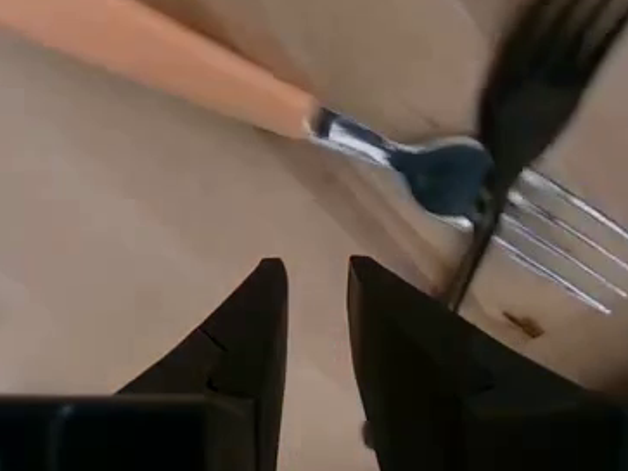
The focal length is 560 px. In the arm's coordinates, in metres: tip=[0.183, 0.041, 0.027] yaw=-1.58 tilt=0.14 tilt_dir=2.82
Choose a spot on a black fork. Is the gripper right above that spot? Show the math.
Black fork: at (551, 40)
Where the gripper would land: (317, 179)
Error right in the picture ≈ 0.051 m
Error up in the picture ≈ 0.036 m
Picture right, in the arm's axes = (cos(yaw), sin(yaw)) = (cos(-1.58), sin(-1.58)) = (-0.009, -1.000)
Picture up, in the arm's axes = (-sin(yaw), cos(yaw)) = (1.000, -0.009)
Move = error right × picture right + error up × picture up = 0.051 × (-0.009, -1.000) + 0.036 × (1.000, -0.009) = (0.036, -0.051) m
Target = tip + move = (0.183, 0.041) + (0.036, -0.051) = (0.219, -0.010) m
Length of the move = √(0.036² + (-0.051)²) = 0.062 m
Lined up (within 0.02 m)? 0.062 ≥ 0.02, so no
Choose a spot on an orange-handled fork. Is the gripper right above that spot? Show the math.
Orange-handled fork: at (49, 14)
Where the gripper would land: (317, 179)
Error right in the picture ≈ -0.057 m
Error up in the picture ≈ 0.043 m
Picture right, in the arm's axes = (cos(yaw), sin(yaw)) = (cos(-1.58), sin(-1.58)) = (-0.009, -1.000)
Picture up, in the arm's axes = (-sin(yaw), cos(yaw)) = (1.000, -0.009)
Move = error right × picture right + error up × picture up = -0.057 × (-0.009, -1.000) + 0.043 × (1.000, -0.009) = (0.044, 0.057) m
Target = tip + move = (0.183, 0.041) + (0.044, 0.057) = (0.227, 0.098) m
Length of the move = √(0.044² + 0.057²) = 0.072 m
Lined up (within 0.02 m)? 0.072 ≥ 0.02, so no
